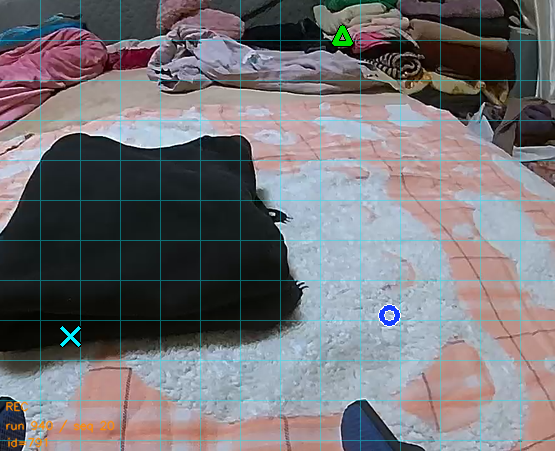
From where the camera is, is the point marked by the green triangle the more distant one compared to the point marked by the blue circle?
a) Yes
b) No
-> a
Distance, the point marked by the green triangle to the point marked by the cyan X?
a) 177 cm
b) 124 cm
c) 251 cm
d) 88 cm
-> a
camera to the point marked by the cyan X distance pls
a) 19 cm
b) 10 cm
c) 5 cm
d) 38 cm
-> a
